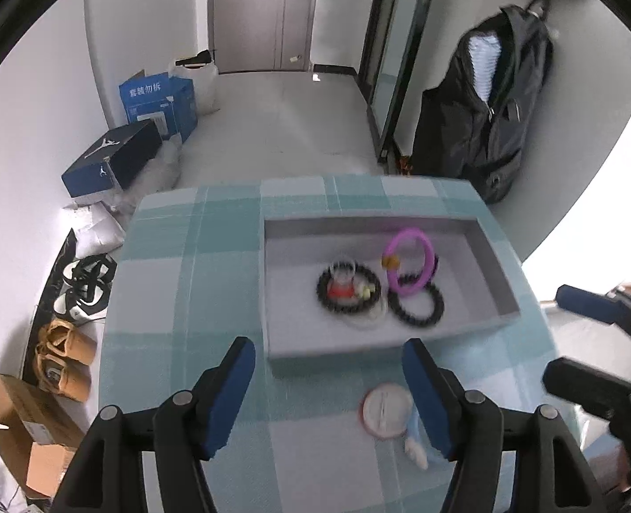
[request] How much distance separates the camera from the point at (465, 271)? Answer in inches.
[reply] 8.9
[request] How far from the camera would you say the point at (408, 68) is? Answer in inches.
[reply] 28.6
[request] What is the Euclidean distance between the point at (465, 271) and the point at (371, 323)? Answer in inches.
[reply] 4.1
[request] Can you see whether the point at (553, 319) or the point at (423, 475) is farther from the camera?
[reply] point at (553, 319)
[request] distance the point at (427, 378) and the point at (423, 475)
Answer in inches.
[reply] 5.4
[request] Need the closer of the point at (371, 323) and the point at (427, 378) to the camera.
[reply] point at (427, 378)
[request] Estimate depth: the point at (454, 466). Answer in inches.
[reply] 5.6
